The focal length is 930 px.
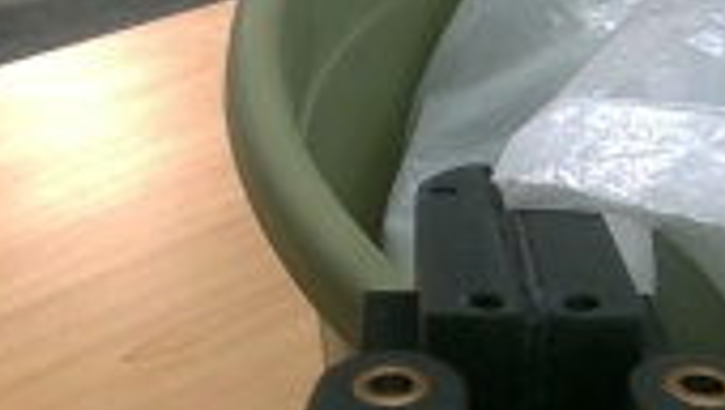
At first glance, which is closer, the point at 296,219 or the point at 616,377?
the point at 616,377

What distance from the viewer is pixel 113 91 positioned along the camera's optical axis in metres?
0.48

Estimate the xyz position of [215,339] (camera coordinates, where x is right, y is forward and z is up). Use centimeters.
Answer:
(-5.6, 36.4, -5.3)

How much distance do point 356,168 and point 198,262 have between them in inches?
7.27

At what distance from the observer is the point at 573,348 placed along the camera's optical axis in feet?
0.27

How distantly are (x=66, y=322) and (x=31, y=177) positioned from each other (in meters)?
0.09

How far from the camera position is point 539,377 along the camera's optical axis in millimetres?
85

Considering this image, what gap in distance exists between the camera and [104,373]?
351 mm

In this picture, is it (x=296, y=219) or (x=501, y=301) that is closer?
(x=501, y=301)

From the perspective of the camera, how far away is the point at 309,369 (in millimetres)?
354

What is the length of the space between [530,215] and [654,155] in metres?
0.02

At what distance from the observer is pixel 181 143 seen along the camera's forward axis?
45.5 cm

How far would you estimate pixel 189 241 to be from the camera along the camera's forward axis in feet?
1.32

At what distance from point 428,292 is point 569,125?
43 mm

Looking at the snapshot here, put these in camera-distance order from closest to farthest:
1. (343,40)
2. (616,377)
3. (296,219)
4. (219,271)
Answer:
(616,377) < (296,219) < (343,40) < (219,271)

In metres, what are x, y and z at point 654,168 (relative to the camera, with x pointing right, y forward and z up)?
(0.036, 0.112, 0.004)

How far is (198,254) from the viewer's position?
399 millimetres
